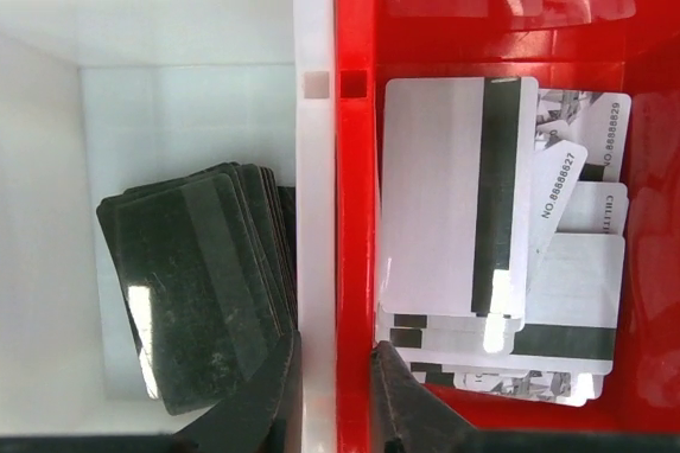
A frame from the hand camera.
Prompt: How big is the sideways gap from the hand to the white bin located at 77,97, and which way? (Unit: cm) Reply in plain English.
Response: Laterally, the white bin located at 77,97 lies away from the gripper tips by 10.7 centimeters left.

Prompt: Depth reading at the white bin located at 77,97? (Unit: cm) Reply in plain English.
Response: The distance between the lens and the white bin located at 77,97 is 20.9 centimeters.

